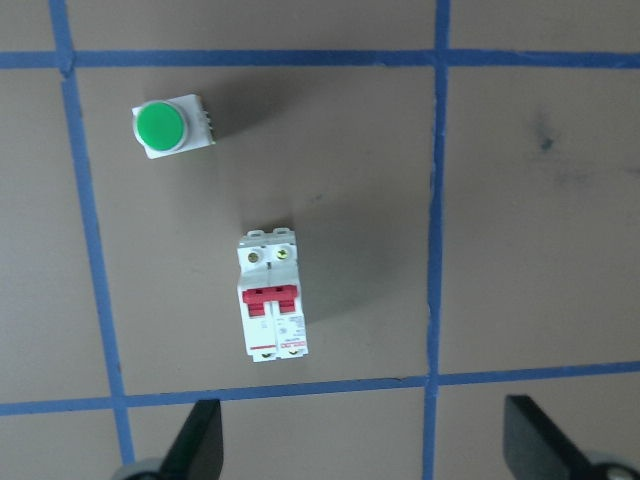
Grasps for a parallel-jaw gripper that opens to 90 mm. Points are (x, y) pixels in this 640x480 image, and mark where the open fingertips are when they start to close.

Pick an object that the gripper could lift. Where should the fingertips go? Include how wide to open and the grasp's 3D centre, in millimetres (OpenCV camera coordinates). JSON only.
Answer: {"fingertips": [[227, 297], [317, 285]], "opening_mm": 58, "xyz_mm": [-34, 35, 299]}

